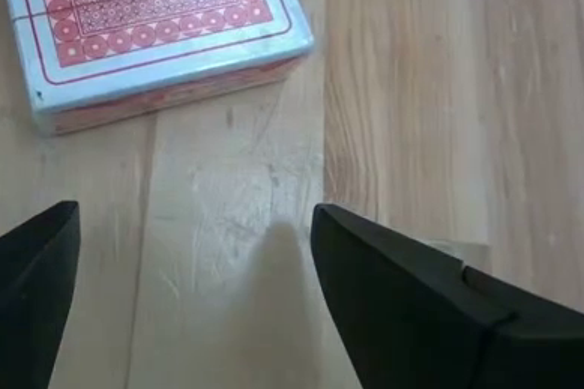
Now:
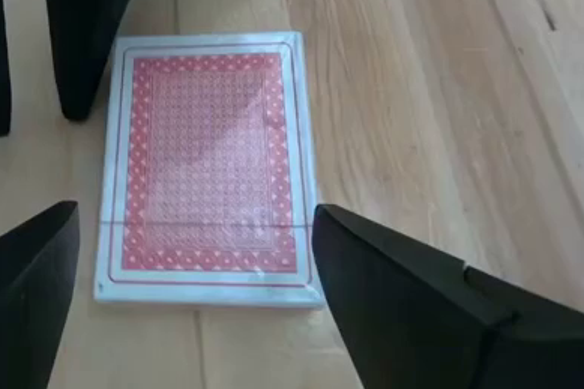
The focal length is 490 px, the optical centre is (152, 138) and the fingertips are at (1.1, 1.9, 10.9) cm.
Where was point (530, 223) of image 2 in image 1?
[546, 146]
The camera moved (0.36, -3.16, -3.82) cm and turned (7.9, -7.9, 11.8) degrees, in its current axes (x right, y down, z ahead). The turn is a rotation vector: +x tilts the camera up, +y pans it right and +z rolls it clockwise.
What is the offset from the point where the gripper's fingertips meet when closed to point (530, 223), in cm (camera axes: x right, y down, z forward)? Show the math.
In image 1: (546, 146)
Lens distortion: small
With the camera's turn undone = (546, 146) rotated by (-7.9, 7.9, -11.8) degrees = (671, 120)
Shift in x = 671 - 530 = 141 px
Pixels from centre = 671 - 152 = 519 px
Depth = (focal length · move right - pixels from centre · move ahead) / shift = (490 · 0.36 - 519 · (-3.82)) / 141 = (176.4 - (-1982.58)) / 141 = 2158.98 / 141 = 15.3 cm
Right of the camera ≈ 12.0 cm
Down from the camera ≈ 2.7 cm
Offset = (right, down, depth) - fingertips = (12.0, 2.7, 15.3) - (1.1, 1.9, 10.9) = (10.9, 0.8, 4.4) cm
If I closed now, would that point be between the fingertips? no
